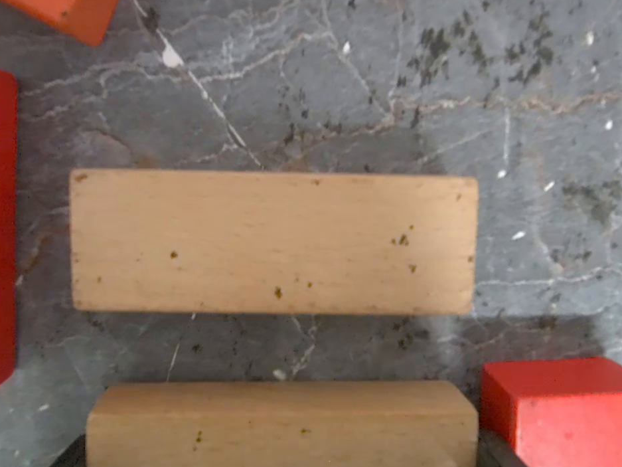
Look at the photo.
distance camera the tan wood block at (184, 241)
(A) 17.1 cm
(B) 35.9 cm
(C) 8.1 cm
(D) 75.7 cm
(C)

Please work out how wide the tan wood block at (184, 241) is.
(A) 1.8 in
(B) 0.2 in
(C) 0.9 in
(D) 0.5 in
(C)

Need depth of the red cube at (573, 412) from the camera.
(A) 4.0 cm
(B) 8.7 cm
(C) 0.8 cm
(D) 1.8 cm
(B)

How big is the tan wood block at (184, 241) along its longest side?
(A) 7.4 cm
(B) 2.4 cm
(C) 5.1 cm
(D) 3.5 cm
(A)

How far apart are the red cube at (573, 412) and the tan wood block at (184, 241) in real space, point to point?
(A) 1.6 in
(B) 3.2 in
(B)

